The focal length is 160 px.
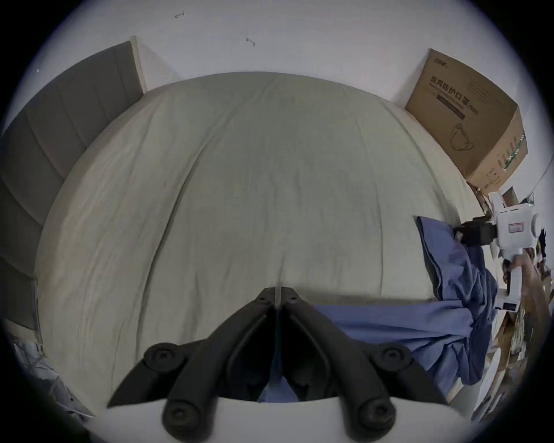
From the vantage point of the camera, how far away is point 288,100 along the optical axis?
0.349 meters

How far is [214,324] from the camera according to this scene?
0.123m

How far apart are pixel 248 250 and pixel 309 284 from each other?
2.70 inches

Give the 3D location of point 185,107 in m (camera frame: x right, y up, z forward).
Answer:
(-0.242, 0.301, 0.317)

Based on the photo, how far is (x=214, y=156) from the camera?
22.0 centimetres

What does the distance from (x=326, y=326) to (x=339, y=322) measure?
9.4cm

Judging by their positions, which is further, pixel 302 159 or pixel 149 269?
pixel 302 159

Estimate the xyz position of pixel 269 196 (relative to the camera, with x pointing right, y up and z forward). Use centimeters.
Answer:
(-1.0, 3.0, 19.2)

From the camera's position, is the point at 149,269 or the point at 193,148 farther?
the point at 193,148

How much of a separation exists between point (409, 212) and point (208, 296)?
29.3 cm

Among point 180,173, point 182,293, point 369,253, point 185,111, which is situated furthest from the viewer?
point 185,111

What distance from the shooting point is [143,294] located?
12.3cm

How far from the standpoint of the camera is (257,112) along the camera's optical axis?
0.301 metres

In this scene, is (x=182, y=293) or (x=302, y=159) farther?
(x=302, y=159)

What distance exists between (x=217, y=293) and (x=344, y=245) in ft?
0.458

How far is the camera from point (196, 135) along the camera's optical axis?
24.7 cm

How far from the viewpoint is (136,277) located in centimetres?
13.0

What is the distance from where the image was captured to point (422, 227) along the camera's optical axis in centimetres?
19.3

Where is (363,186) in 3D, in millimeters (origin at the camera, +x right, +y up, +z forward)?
(127, 53, 217)

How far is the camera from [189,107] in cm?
31.6

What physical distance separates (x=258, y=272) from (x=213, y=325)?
0.218 ft

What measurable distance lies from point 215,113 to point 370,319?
44.0 cm

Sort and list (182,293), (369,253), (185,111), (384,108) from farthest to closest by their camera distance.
(384,108) → (185,111) → (369,253) → (182,293)
